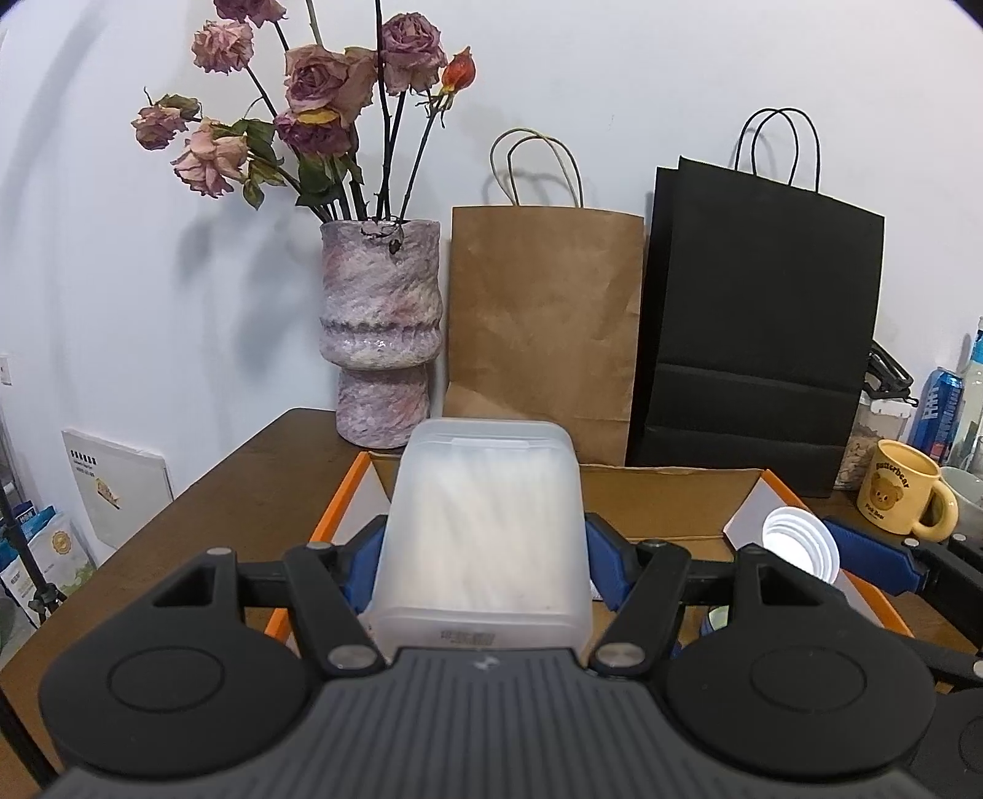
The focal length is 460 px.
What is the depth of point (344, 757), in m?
0.039
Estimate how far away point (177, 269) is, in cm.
57.5
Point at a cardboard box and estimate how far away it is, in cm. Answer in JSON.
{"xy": [698, 509], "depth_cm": 35.1}
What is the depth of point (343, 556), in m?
0.106
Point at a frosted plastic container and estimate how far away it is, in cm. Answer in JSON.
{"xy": [483, 562], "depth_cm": 11.5}
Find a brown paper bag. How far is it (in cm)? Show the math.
Location: (544, 284)
Edges: (449, 289), (639, 302)
Size in the image = sqrt((639 - 449)^2 + (302 - 289)^2) = 190 px
True size ≈ 20.6 cm
Depth = focal length * true size / size in the image = 460 * 20.6 / 190 = 49.9 cm
